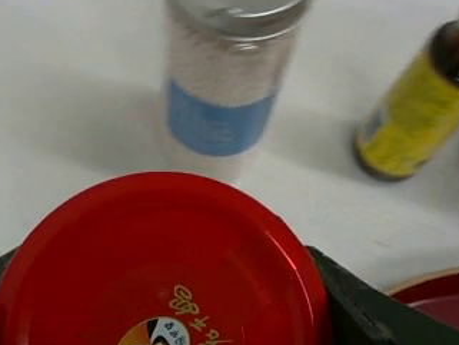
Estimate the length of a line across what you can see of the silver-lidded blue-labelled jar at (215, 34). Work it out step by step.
Actual size ≈ 5.4 cm
Endpoints: (169, 21), (291, 57)
Size in the image = √((291 − 169)² + (57 − 21)²) = 127 px
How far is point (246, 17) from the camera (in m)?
0.198
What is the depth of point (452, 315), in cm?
30.7
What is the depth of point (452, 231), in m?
0.331
